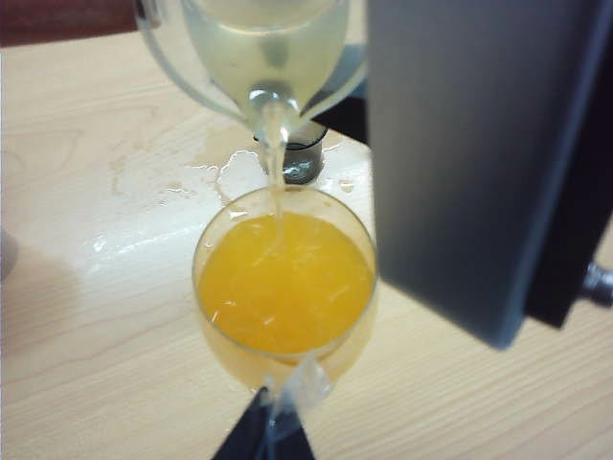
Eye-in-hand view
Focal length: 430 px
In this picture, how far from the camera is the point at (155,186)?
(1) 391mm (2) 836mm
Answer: (1)
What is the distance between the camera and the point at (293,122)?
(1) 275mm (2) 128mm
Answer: (2)
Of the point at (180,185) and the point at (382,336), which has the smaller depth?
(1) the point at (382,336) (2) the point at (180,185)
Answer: (1)
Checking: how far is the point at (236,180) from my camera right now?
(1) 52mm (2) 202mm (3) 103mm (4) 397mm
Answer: (4)
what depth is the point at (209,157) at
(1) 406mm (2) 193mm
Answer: (1)
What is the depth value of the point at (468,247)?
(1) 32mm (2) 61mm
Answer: (2)
